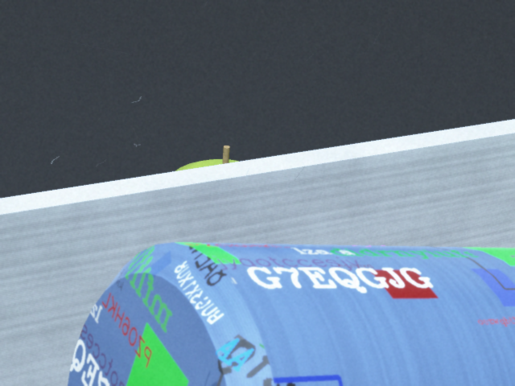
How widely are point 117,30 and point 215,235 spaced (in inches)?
17.72

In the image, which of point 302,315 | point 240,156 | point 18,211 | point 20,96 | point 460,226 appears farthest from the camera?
point 20,96

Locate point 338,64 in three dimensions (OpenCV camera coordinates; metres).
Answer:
(0.048, -0.075, 0.832)

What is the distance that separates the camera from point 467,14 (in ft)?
3.048

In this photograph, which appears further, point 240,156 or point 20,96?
point 20,96

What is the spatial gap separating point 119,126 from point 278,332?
1.590 ft

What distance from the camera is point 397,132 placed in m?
0.752

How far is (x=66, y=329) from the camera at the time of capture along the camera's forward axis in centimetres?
41.4

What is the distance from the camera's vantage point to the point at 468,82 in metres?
0.822

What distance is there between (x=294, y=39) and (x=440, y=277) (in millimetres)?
583

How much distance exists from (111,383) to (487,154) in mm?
207

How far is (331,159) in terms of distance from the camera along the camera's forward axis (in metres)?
0.434

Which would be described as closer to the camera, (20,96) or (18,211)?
(18,211)

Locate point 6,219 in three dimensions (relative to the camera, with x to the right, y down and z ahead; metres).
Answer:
(-0.069, 0.007, 0.389)

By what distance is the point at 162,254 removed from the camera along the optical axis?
28.0 cm

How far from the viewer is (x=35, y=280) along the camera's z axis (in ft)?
1.318

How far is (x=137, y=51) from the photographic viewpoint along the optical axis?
0.828 meters

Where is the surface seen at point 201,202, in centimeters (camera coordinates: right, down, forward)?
(-1.6, 0.3, 41.6)

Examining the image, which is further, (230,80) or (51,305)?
(230,80)

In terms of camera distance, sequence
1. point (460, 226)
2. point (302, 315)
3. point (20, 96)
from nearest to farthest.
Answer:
point (302, 315)
point (460, 226)
point (20, 96)

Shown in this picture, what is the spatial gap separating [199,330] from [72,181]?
0.421 meters

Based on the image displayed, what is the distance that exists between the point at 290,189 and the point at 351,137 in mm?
315

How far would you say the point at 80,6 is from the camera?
88.8 cm
